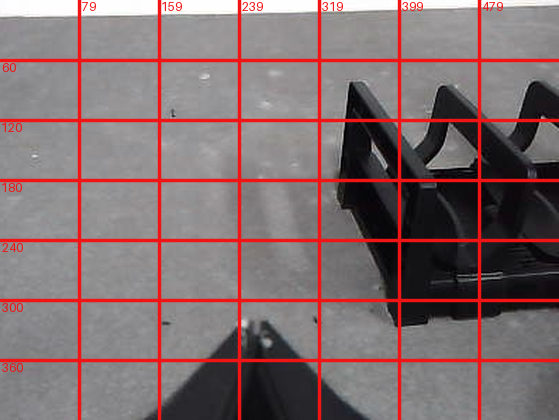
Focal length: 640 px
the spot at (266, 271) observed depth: 0.344 m
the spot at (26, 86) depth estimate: 0.556 m
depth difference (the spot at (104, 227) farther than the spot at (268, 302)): 0.051 m
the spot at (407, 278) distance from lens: 0.298 m
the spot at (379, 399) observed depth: 0.273 m
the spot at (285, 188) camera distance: 0.420 m
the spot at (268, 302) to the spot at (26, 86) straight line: 0.355 m
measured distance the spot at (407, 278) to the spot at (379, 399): 0.057 m
